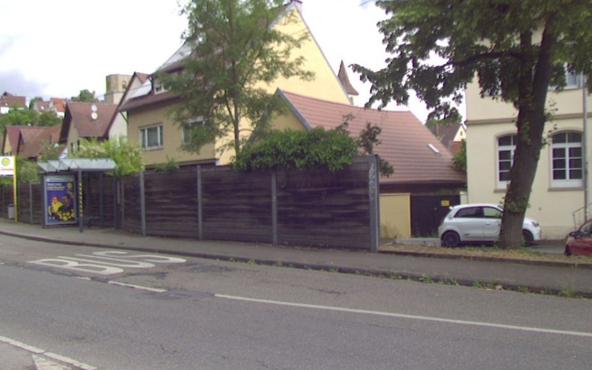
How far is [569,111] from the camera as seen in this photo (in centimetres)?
2395

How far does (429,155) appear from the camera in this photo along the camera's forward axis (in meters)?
36.0

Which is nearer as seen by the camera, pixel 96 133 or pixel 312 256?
pixel 312 256

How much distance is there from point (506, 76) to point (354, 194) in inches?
195

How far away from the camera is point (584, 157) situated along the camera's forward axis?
2400 cm

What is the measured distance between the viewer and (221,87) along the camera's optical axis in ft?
54.1

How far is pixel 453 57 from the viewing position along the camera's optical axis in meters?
16.7

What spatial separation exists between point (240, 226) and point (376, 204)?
4.42 meters

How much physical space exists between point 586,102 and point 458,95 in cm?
741

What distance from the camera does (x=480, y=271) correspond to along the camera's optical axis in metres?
10.4

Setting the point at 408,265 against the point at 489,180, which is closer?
the point at 408,265

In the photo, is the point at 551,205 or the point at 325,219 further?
the point at 551,205

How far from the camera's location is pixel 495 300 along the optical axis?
8461 mm

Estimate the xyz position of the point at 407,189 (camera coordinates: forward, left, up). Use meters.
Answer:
(30.05, -5.34, -0.24)

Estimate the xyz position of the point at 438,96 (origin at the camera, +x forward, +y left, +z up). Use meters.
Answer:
(14.83, -3.37, 2.04)

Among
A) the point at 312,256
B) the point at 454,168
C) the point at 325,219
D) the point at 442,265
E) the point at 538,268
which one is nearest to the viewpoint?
the point at 538,268

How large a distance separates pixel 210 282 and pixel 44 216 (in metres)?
17.3

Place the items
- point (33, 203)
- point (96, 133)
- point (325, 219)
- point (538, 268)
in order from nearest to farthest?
point (538, 268), point (325, 219), point (33, 203), point (96, 133)

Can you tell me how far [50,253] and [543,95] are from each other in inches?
519

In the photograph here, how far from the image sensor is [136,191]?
66.6 ft

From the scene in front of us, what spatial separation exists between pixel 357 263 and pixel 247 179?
5206mm

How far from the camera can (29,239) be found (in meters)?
21.7

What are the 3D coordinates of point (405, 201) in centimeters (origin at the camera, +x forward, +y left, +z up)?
(2624, -459, -66)
